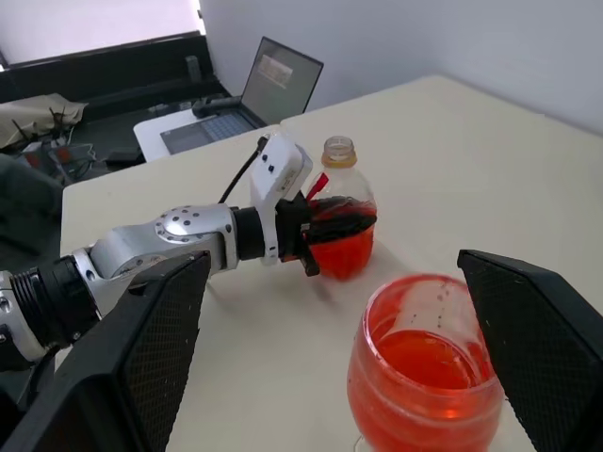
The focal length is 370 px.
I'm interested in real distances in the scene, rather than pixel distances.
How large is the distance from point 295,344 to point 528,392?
28.8 cm

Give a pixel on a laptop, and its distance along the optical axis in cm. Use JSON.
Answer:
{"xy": [268, 83], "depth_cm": 101.0}

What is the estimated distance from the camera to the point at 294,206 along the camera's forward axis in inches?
13.08

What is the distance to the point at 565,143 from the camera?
0.57 m

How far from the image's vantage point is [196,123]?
1.07m

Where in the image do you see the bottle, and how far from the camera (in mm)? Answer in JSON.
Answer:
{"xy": [339, 216], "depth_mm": 347}

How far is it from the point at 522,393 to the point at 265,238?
266 millimetres

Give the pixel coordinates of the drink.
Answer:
[420,381]

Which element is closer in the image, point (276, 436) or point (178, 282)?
point (178, 282)

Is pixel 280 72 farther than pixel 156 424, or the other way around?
pixel 280 72

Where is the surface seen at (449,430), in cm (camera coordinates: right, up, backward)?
(6.1, -8.0, -14.3)

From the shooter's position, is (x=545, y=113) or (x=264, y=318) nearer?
(x=264, y=318)

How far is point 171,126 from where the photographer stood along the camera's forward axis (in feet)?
3.52

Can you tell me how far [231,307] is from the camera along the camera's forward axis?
385 millimetres

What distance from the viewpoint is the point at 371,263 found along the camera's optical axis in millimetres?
413

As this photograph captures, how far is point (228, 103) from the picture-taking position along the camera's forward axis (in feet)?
3.65

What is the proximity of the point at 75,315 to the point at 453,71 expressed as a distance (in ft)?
2.69

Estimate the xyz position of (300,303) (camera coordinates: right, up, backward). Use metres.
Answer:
(0.006, -0.080, -0.381)

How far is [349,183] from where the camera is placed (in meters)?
0.34
